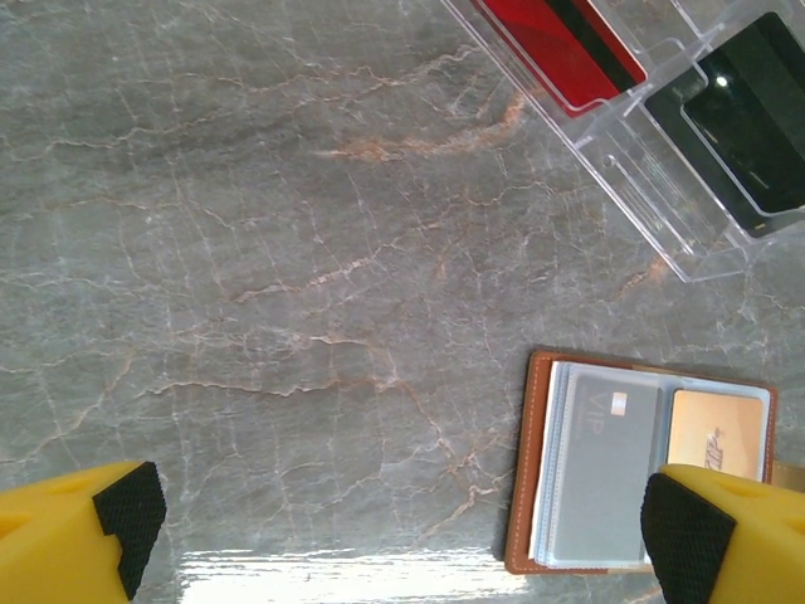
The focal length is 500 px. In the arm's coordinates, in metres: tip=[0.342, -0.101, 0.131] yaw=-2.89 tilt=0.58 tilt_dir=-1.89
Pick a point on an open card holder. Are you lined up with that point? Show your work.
Open card holder: pixel (526, 478)
Going straight down, the gripper lands at: (311, 393)
Offset right in the image ≈ 0.098 m
Offset up in the image ≈ -0.045 m
Image right, in the arm's axes = (cos(yaw), sin(yaw)) = (cos(-2.89), sin(-2.89)) = (-0.969, -0.249)
Image up, in the arm's axes = (-sin(yaw), cos(yaw)) = (0.249, -0.969)
Move = offset right * image right + offset up * image up = 0.098 * (-0.969, -0.249) + (-0.045) * (0.249, -0.969) = (-0.106, 0.019) m
New position = tip + move = (0.342, -0.101) + (-0.106, 0.019) = (0.236, -0.082) m
Length of the move = sqrt((-0.106)^2 + 0.019^2) = 0.108 m
Lined up (within 0.02 m)? 0.108 >= 0.02, so no
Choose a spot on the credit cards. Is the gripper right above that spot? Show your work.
Credit cards: pixel (606, 468)
Going straight down, the gripper lands at: (311, 393)
Offset right in the image ≈ 0.139 m
Offset up in the image ≈ -0.043 m
Image right, in the arm's axes = (cos(yaw), sin(yaw)) = (cos(-2.89), sin(-2.89)) = (-0.969, -0.249)
Image up, in the arm's axes = (-sin(yaw), cos(yaw)) = (0.249, -0.969)
Move = offset right * image right + offset up * image up = 0.139 * (-0.969, -0.249) + (-0.043) * (0.249, -0.969) = (-0.145, 0.007) m
New position = tip + move = (0.342, -0.101) + (-0.145, 0.007) = (0.197, -0.094) m
Length of the move = sqrt((-0.145)^2 + 0.007^2) = 0.145 m
Lined up (within 0.02 m)? 0.145 >= 0.02, so no
